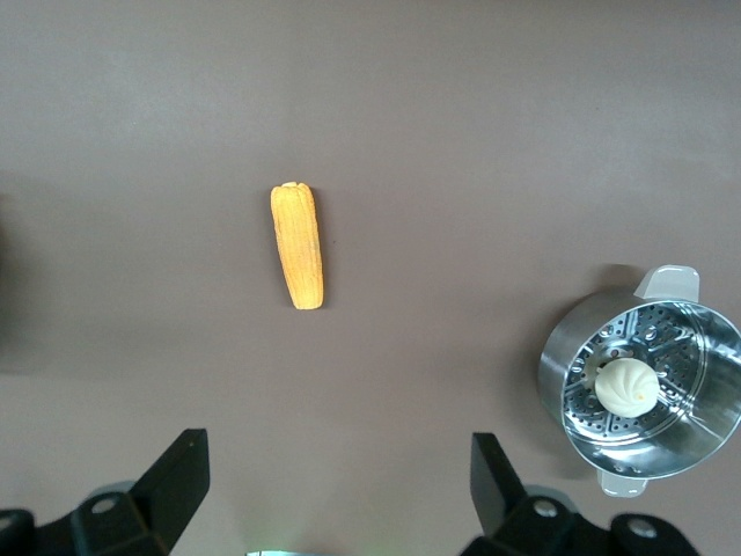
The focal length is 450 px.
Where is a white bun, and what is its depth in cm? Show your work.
Location: (626, 387)
Opposite edges: (626, 358), (626, 418)
Size in the image = 418 - 358 = 60 px
Physical size ≈ 7.9 cm
Depth = focal length × physical size / size in the image = 450 × 7.9 / 60 = 59.2 cm
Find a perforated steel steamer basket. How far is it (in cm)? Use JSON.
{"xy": [556, 382], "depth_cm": 56.1}
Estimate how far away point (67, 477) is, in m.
0.643
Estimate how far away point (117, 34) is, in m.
0.515
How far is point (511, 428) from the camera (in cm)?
64.1
